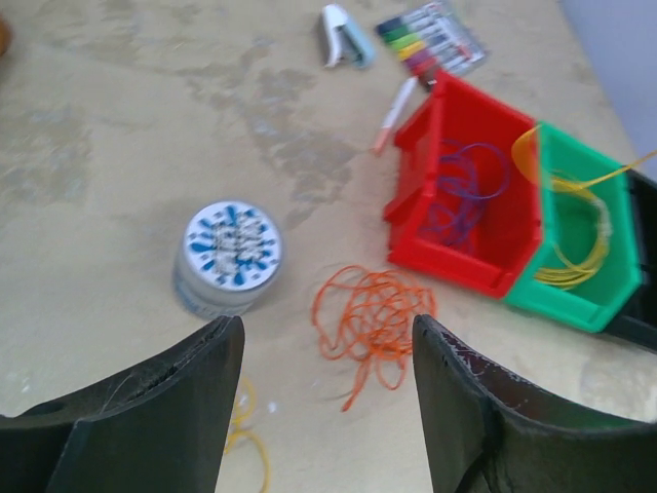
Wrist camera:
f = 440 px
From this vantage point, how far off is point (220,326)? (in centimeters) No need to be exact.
It's about 13 centimeters away.
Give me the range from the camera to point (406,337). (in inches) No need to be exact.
15 inches or so.
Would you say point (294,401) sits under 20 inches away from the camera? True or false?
true
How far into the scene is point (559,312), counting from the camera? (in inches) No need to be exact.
16 inches from the camera.
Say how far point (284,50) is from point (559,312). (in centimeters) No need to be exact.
Straight line: 37 centimeters.
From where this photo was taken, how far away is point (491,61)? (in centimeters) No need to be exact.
Looks like 57 centimeters.
